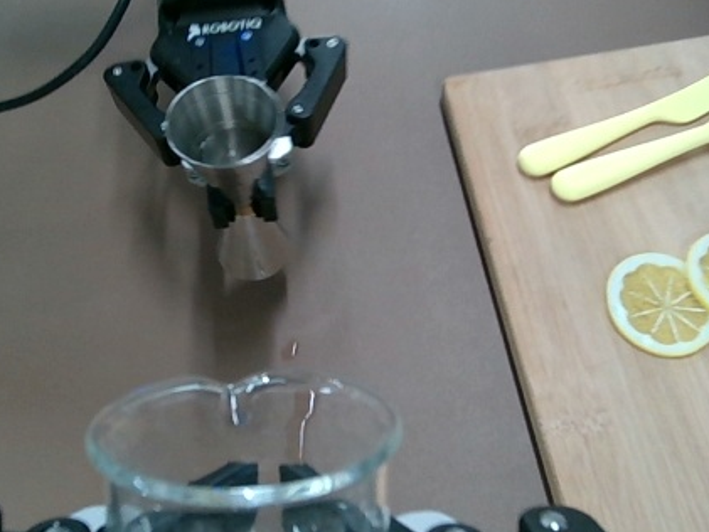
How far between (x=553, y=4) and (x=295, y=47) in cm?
26.7

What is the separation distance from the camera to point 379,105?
45.6cm

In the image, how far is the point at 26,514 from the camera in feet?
1.14

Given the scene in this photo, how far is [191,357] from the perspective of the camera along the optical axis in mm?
382

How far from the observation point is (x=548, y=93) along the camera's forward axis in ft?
1.40

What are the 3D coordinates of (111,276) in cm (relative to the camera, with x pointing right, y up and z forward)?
(-15.5, -0.7, 40.9)

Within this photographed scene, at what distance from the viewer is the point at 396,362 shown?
1.224 ft

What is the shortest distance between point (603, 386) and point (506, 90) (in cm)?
20.0

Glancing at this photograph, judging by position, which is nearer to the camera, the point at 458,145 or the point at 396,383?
the point at 396,383

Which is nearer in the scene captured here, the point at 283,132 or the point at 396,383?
the point at 283,132

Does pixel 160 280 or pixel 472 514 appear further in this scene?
pixel 160 280

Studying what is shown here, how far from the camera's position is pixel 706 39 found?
17.34 inches

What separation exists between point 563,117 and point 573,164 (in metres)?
0.04

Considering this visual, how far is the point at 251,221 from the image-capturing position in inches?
12.16

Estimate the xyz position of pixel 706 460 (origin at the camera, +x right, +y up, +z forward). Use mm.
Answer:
(169, -93, 324)

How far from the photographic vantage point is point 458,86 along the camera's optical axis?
1.427 feet

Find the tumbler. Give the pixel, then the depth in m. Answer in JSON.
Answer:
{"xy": [239, 499], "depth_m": 0.104}

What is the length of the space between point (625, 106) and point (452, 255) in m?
0.15
